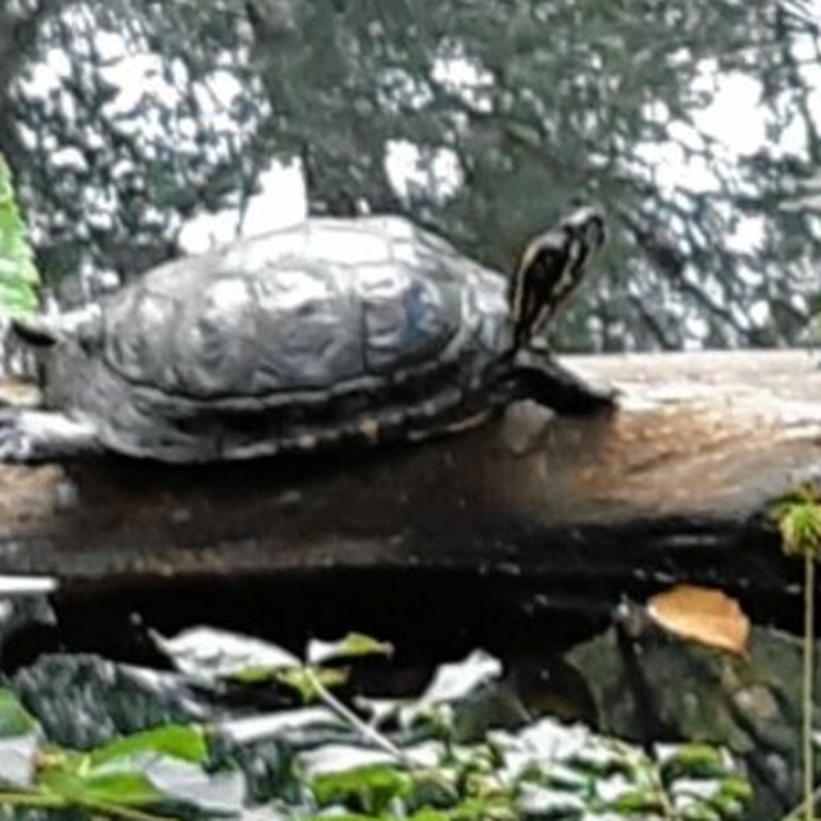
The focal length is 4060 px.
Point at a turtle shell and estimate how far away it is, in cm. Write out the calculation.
Location: (291, 343)
Endpoints: (45, 379), (506, 312)
Span in the image = √((506 − 45)² + (379 − 312)²) = 466 px
True span ≈ 21.5 cm
Distance = focal length × true span / span in the image = 4060 × 21.5 / 466 = 187.3 cm
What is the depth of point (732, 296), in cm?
198.6
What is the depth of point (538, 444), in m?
1.84
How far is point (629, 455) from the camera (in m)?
1.84
